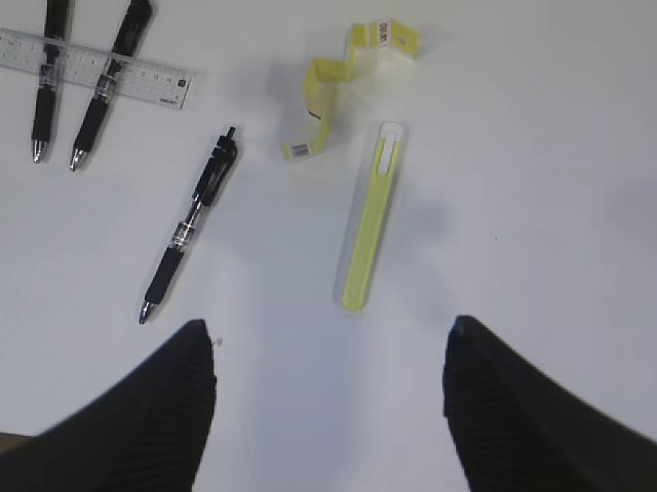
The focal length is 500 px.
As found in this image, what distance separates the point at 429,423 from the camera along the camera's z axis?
0.32 metres

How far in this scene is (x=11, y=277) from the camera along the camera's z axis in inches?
14.19

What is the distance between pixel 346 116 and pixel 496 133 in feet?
0.33

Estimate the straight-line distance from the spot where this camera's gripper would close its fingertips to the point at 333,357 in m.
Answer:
0.22

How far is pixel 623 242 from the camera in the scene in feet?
1.05

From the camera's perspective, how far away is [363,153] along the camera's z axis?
1.137 ft

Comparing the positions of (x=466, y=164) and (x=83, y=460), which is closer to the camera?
(x=83, y=460)

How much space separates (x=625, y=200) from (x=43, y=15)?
437 mm

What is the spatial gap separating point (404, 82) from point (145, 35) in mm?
196

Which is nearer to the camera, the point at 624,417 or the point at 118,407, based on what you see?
the point at 118,407

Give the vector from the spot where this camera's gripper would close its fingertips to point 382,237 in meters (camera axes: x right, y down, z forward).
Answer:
(0.036, -0.018, 0.216)

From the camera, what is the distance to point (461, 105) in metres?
0.34

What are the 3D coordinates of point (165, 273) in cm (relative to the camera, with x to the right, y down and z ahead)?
(-11.1, 3.2, 34.0)

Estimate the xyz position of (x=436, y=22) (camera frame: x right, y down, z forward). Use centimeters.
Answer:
(7.4, -14.3, 35.4)

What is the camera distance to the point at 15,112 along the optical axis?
37.8 centimetres

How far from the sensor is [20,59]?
15.01 inches

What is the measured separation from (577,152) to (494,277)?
0.10m

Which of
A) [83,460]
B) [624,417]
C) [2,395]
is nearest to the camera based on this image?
[83,460]

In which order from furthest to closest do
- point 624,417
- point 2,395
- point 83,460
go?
point 2,395 → point 624,417 → point 83,460

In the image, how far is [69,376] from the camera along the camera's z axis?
1.136 ft

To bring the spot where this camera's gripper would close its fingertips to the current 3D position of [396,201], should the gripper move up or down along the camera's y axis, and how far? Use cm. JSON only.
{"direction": "up", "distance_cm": 4.2}

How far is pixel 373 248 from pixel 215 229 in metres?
0.11

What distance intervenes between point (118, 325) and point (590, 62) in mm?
365

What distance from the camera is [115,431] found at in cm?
7.3

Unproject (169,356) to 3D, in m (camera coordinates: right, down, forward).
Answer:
(-0.030, 0.025, 0.095)

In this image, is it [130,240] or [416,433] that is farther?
[130,240]

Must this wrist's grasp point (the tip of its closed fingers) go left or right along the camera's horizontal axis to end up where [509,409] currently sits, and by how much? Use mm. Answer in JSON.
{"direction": "right", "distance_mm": 30}
